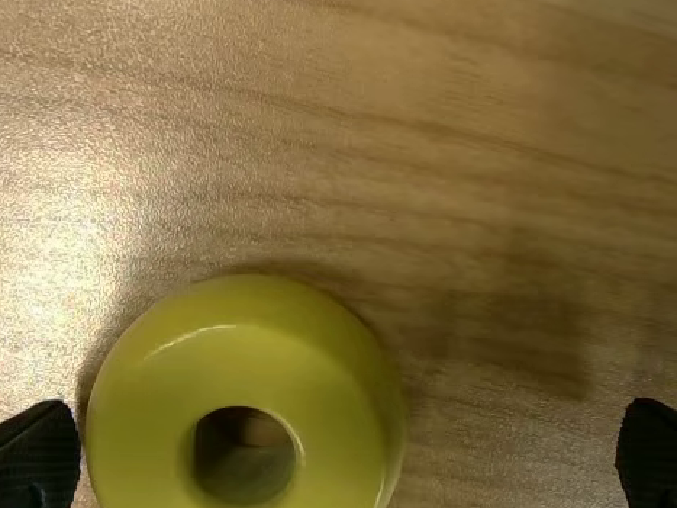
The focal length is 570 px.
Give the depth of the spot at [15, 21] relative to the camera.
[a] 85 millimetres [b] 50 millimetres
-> a
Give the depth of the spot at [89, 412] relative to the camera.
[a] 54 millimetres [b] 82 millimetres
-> b
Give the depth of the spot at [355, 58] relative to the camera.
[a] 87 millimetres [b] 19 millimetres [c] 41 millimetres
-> a
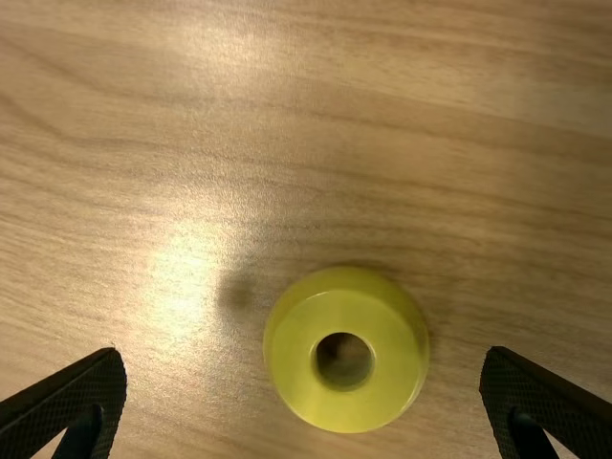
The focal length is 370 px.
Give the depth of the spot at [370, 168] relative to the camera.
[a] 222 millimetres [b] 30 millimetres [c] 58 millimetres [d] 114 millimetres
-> d
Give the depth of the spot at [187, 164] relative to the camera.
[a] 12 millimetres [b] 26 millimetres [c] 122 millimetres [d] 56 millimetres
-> c
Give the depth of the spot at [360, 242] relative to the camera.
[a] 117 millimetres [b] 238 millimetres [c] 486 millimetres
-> a
